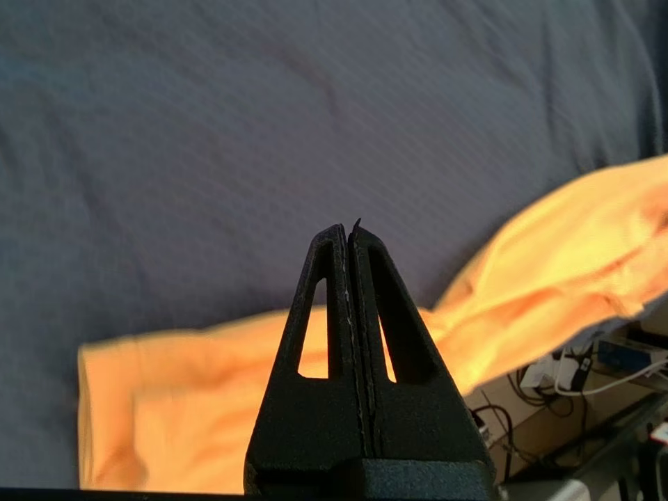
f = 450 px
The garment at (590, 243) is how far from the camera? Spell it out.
thirty-four centimetres
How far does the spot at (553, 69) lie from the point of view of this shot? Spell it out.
thirty-three centimetres
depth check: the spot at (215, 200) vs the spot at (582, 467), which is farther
the spot at (582, 467)
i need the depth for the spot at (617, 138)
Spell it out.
thirty-seven centimetres
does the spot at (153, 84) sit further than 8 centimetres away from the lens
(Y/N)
Y
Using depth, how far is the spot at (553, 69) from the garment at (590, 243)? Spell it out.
thirteen centimetres
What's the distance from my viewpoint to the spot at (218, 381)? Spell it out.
nineteen centimetres
